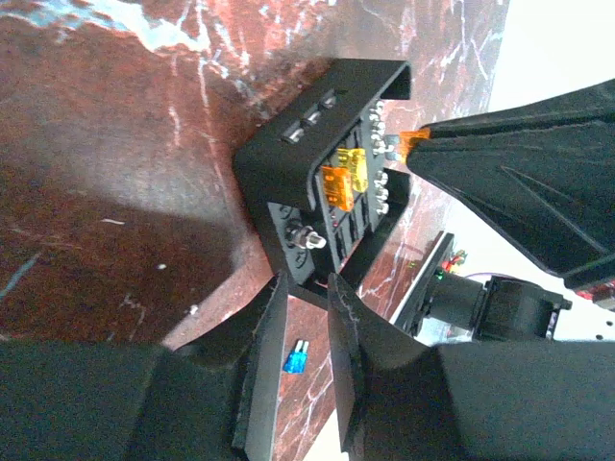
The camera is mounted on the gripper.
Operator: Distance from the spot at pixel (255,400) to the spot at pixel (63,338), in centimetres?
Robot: Looks like 5.6 cm.
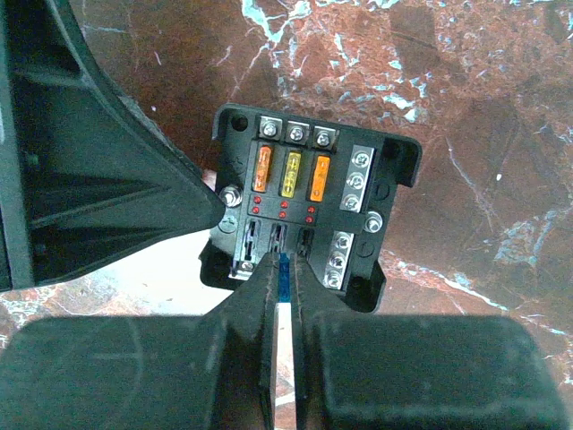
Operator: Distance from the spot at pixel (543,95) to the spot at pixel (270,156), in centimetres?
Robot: Looks like 13.6 cm.
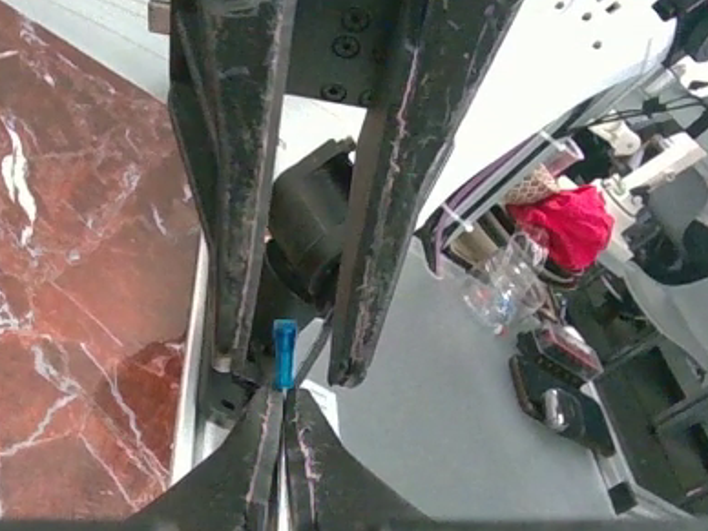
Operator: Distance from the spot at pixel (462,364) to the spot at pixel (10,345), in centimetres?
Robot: Looks like 45.3 cm.
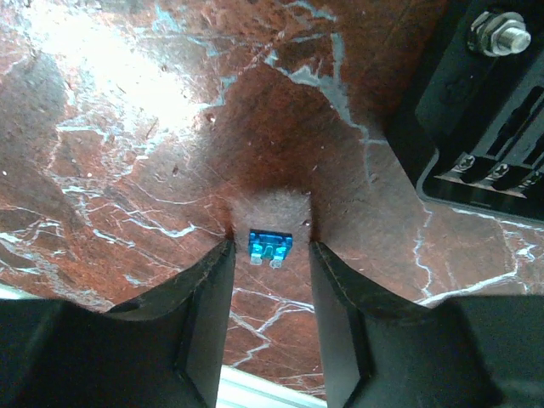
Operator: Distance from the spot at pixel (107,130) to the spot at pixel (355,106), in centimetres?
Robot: Looks like 8.6 cm.
